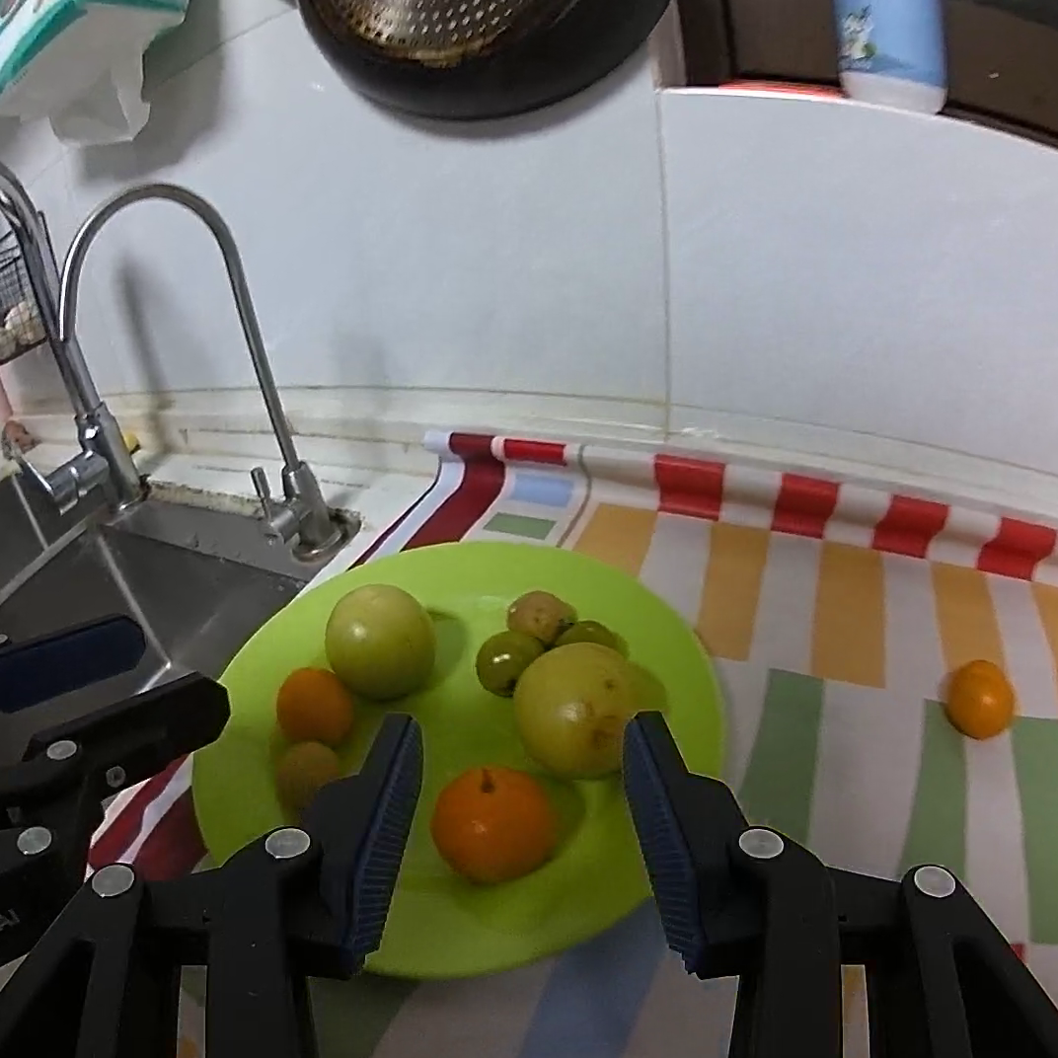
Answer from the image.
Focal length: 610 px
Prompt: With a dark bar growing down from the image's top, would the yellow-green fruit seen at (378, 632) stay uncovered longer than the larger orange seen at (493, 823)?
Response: no

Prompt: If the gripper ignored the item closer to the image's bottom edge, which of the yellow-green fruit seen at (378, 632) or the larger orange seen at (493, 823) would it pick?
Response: the yellow-green fruit

